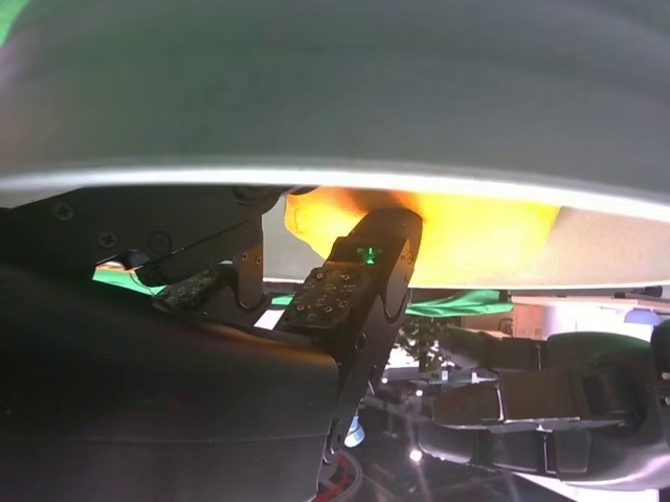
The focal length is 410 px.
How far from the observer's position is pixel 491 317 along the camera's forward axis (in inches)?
81.77

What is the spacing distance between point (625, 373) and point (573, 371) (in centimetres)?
2.2

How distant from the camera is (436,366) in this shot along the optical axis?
168.08 inches

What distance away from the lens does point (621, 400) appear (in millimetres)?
191

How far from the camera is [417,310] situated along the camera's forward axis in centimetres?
110.2

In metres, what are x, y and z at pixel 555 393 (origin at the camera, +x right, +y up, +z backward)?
(0.107, -0.071, -0.199)

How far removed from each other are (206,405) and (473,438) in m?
0.21

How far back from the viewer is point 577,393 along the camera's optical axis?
0.20 m

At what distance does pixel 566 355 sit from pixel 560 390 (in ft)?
0.10

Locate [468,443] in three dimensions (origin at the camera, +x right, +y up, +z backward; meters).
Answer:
(0.075, -0.114, -0.237)

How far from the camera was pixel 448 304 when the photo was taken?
1.08 m

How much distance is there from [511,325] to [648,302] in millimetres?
641

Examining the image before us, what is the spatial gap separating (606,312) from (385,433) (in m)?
4.34

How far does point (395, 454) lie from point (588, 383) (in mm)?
5660

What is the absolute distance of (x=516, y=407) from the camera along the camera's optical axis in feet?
0.65

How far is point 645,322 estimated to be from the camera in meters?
1.65

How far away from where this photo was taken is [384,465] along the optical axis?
491.2cm

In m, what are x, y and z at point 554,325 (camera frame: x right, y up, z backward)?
(1.092, -0.387, -2.056)
